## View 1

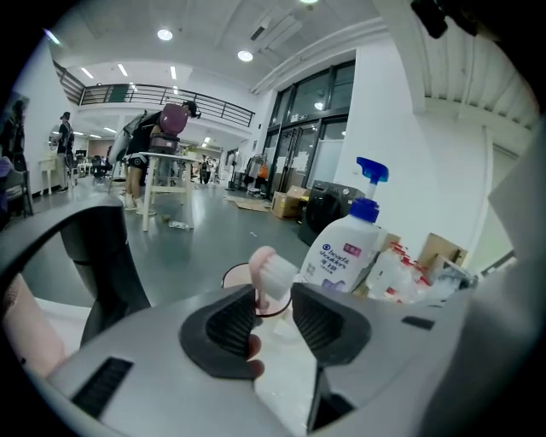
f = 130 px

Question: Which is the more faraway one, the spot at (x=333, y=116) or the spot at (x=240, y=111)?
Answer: the spot at (x=240, y=111)

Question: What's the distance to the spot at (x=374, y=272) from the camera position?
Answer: about 1.13 metres

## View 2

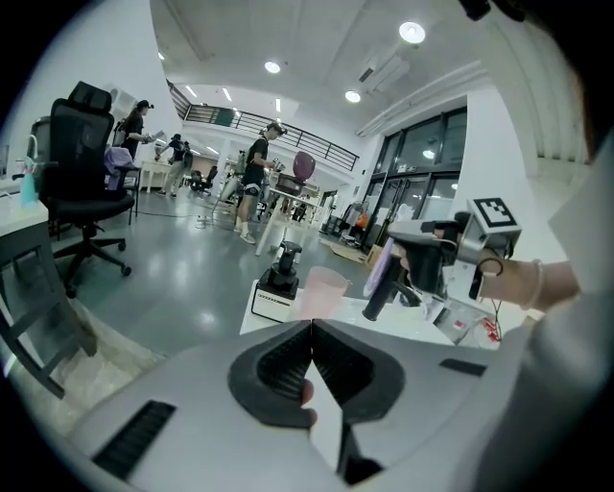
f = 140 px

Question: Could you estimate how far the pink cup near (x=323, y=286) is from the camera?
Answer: about 0.24 metres

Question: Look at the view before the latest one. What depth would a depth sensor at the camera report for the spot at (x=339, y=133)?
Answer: about 2.40 metres

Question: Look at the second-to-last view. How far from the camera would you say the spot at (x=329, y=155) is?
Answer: about 2.59 metres

